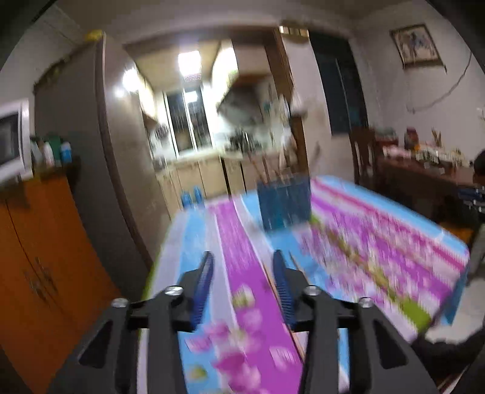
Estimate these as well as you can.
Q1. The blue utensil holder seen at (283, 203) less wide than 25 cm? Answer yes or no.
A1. Yes.

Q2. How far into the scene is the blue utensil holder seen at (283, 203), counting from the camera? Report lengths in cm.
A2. 48.2 cm.

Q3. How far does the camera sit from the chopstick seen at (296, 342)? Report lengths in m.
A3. 0.207 m.

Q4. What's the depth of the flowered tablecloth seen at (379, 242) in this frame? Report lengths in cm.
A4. 35.3 cm.

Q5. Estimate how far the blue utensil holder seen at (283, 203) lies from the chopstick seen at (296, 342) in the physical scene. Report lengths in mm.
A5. 343 mm.

